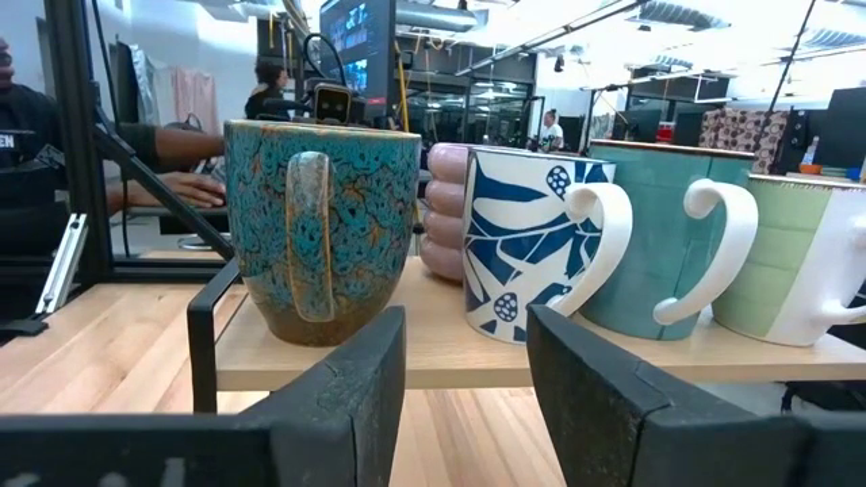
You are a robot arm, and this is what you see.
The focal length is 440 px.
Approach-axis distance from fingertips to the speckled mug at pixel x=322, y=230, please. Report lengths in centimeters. 8.2 cm
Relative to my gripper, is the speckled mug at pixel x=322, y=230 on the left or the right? left
